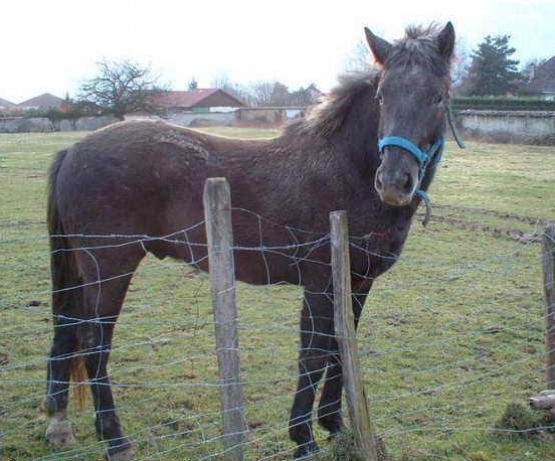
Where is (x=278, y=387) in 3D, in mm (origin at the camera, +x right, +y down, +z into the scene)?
(3, 1243, 4529)

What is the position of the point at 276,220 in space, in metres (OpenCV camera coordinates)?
(0.00, -0.06, 3.71)

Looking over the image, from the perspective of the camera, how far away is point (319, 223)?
3.60 meters

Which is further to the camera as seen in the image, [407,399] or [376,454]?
[407,399]

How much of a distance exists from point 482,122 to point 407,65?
1167 inches

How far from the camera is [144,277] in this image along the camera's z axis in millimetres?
7483

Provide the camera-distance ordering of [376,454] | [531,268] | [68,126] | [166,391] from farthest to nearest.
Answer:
[68,126], [531,268], [166,391], [376,454]

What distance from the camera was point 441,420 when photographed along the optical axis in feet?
13.1

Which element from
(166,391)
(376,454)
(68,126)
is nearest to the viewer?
(376,454)

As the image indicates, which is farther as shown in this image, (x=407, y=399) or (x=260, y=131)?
(x=260, y=131)

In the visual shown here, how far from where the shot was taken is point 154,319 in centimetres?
588

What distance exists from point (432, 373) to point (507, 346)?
0.99 metres

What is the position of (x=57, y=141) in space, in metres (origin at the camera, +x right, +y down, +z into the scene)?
(-12.55, -5.08, 32.19)

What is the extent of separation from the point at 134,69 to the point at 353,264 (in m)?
36.0

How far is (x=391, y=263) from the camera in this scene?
3.60 metres

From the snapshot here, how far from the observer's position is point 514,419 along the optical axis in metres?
3.77

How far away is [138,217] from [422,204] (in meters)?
9.73

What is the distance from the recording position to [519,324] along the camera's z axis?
5.80 metres

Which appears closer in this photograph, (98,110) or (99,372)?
(99,372)

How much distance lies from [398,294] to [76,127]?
41189mm

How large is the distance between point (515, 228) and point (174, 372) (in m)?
7.51

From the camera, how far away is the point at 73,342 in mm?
4071

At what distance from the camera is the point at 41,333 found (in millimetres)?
5427
